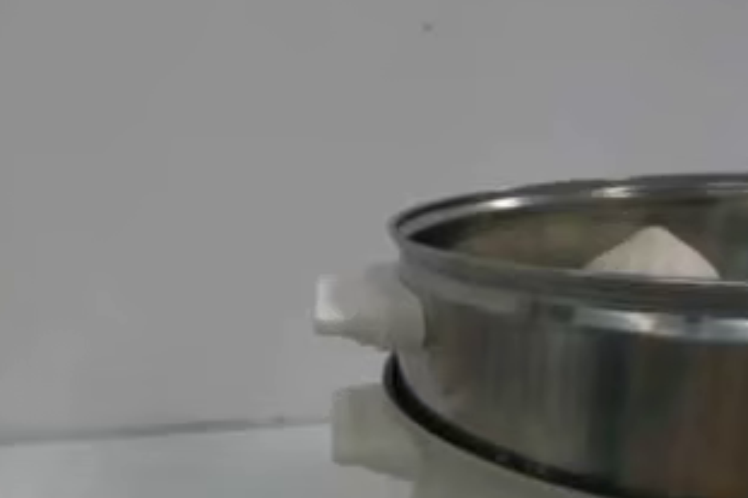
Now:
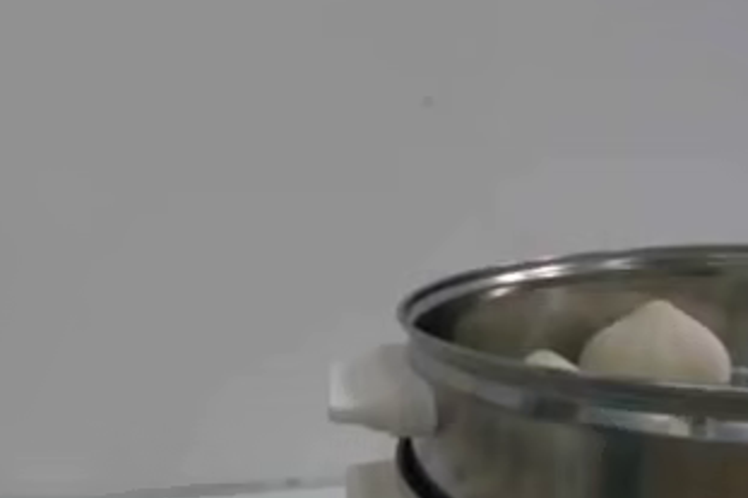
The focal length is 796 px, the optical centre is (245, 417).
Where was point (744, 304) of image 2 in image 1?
[740, 236]
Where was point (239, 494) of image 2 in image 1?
[225, 432]
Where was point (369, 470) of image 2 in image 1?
[356, 391]
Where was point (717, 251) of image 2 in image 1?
[717, 180]
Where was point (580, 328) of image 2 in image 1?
[575, 257]
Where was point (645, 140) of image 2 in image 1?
[648, 74]
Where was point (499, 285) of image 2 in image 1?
[494, 210]
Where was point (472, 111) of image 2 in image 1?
[472, 40]
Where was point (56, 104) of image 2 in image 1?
[42, 23]
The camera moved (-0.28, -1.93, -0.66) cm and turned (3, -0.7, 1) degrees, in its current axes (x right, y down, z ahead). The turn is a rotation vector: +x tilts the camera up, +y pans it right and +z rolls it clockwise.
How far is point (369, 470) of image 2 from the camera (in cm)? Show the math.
Same point in image 1: (356, 391)
Lens distortion: small
Without the rotation = (356, 391) rotated by (-3, 0.7, -1) degrees = (366, 431)
Parallax in y = 431 − 470 = -39 px
Pixels from centre = 431 − 417 = 14 px
Depth = (focal length × move down − pixels from centre × move ahead) / parallax = (796 × (-1.93) − 14 × (-0.66)) / (-39) = (-1536.28 − (-9.24)) / (-39) = -1527.04 / (-39) = 39.2 cm
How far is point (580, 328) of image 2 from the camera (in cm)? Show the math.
Same point in image 1: (575, 257)
Lens distortion: small
Without the rotation = (575, 257) rotated by (-3, 0.7, -1) degrees = (581, 293)
Parallax in y = 293 − 328 = -35 px
Pixels from centre = 293 − 417 = -124 px
Depth = (focal length × move down − pixels from centre × move ahead) / parallax = (796 × (-1.93) − (-124) × (-0.66)) / (-35) = (-1536.28 − 81.84) / (-35) = -1618.12 / (-35) = 46.2 cm
